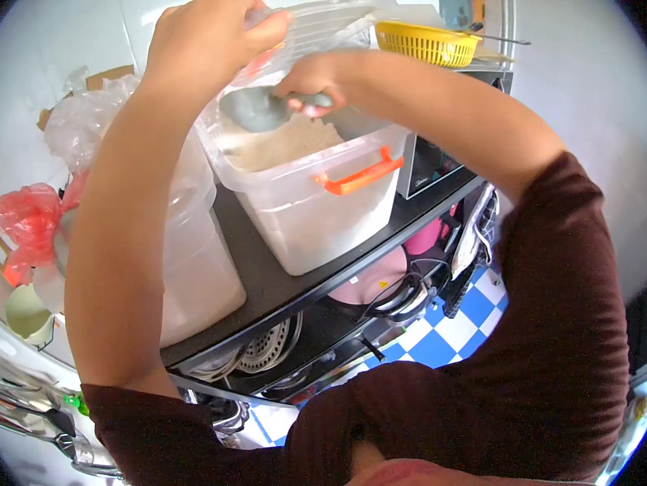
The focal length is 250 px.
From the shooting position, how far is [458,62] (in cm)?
27.1

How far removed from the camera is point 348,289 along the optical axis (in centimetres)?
66.3

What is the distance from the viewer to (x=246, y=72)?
13.71 inches

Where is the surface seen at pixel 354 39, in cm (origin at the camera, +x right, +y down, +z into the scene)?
(7.3, -44.1, 40.7)

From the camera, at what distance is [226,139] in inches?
20.65

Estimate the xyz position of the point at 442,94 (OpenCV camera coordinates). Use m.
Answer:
(0.100, -0.122, 0.163)

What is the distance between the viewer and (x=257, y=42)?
0.13m

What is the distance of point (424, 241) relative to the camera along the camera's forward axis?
76.3 cm

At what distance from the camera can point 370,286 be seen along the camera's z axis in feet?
2.18

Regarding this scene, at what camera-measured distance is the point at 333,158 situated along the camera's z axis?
0.23 meters

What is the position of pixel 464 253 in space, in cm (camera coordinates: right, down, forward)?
(49.6, 3.9, 77.9)

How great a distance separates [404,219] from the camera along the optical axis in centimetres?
45.2
